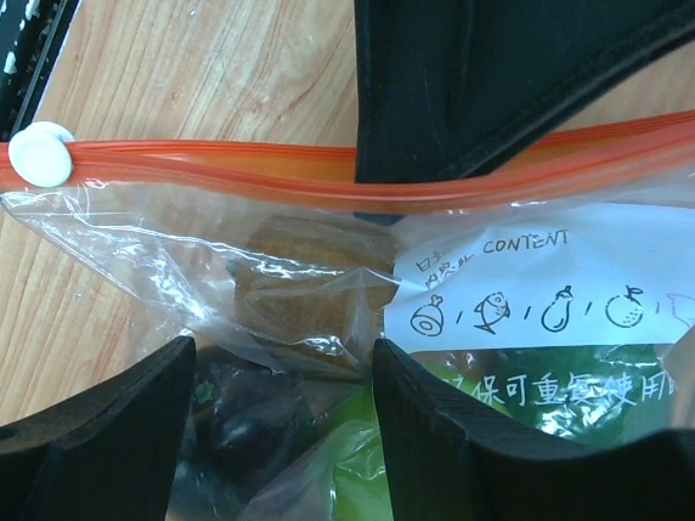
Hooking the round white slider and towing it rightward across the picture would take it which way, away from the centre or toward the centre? Toward the centre
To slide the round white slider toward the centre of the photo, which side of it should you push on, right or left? Left
